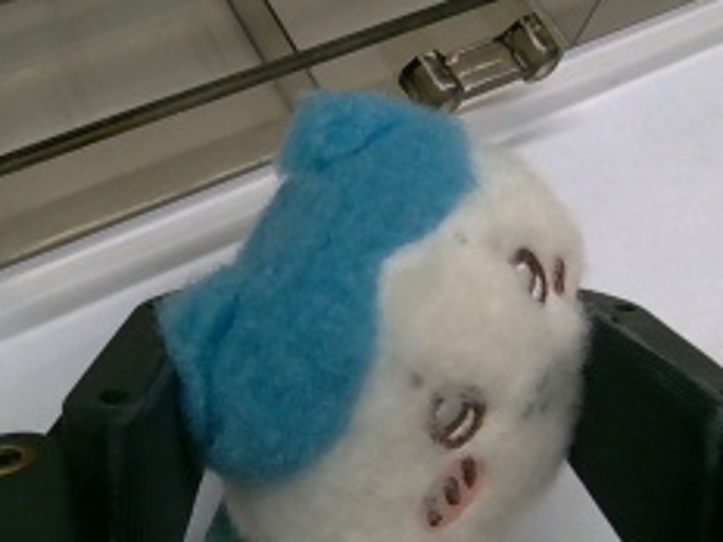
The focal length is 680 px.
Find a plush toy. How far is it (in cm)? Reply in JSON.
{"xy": [378, 341], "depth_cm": 7.0}
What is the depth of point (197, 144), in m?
0.127
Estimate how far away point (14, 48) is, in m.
0.150
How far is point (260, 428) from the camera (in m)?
0.074
